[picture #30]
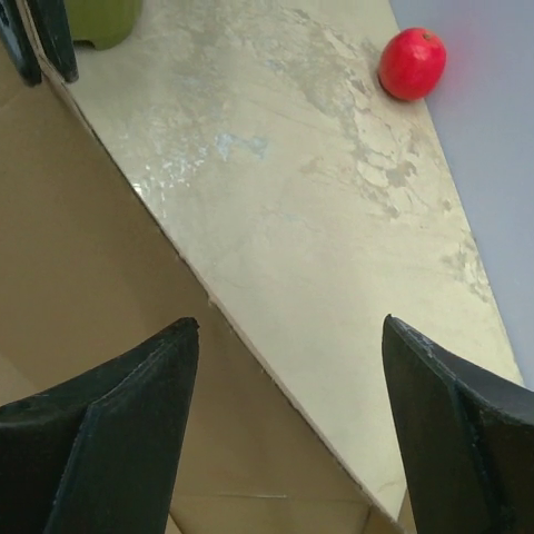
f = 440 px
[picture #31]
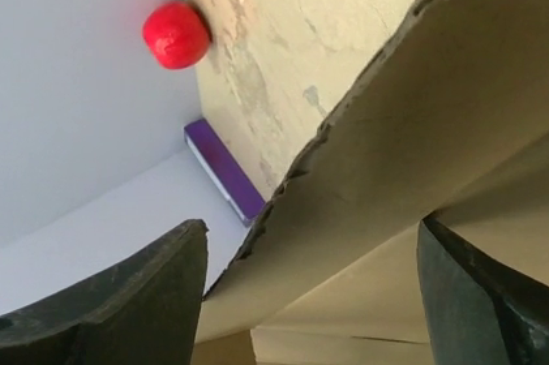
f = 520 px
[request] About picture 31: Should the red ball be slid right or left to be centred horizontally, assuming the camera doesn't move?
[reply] Right.
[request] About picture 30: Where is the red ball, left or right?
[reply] Right.
